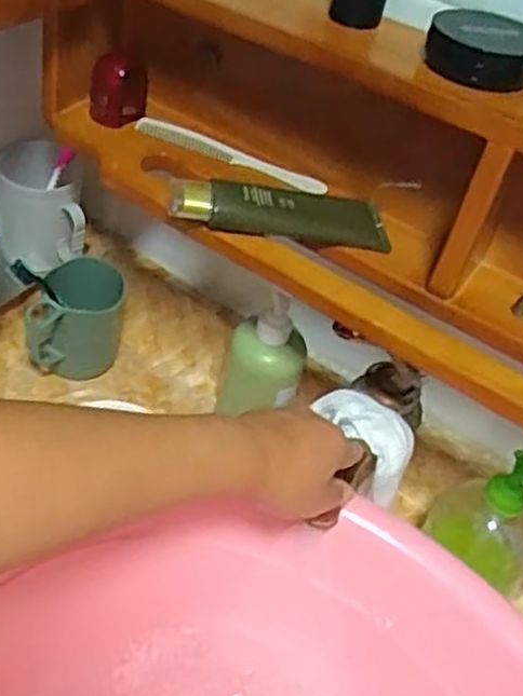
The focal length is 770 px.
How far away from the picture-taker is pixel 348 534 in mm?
680

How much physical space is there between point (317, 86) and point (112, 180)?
250 mm

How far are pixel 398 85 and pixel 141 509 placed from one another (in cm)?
29.5

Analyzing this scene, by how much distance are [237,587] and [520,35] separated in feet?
1.565

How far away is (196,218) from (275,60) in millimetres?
218

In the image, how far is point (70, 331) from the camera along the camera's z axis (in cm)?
80.3

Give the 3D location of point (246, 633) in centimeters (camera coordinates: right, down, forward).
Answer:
(-1.5, 22.5, 66.9)

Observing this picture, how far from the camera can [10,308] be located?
0.791 m

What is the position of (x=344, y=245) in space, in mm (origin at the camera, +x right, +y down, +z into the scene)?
(64, -82, 610)

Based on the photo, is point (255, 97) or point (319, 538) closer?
point (319, 538)

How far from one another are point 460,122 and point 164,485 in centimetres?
28.3

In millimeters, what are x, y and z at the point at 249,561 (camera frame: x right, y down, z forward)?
(-13, 173, 680)

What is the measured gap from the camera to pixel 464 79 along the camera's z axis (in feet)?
1.649

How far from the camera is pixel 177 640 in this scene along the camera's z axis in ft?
2.176

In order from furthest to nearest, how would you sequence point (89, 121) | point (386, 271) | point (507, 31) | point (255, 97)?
1. point (255, 97)
2. point (89, 121)
3. point (386, 271)
4. point (507, 31)

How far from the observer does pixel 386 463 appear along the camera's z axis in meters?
0.671

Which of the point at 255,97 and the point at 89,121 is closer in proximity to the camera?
the point at 89,121

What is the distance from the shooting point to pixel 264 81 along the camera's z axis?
73.2 centimetres

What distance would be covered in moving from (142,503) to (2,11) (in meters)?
0.361

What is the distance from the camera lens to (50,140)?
83.4 cm

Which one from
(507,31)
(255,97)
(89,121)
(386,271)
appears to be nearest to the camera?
(507,31)

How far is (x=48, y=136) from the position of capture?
0.842 meters
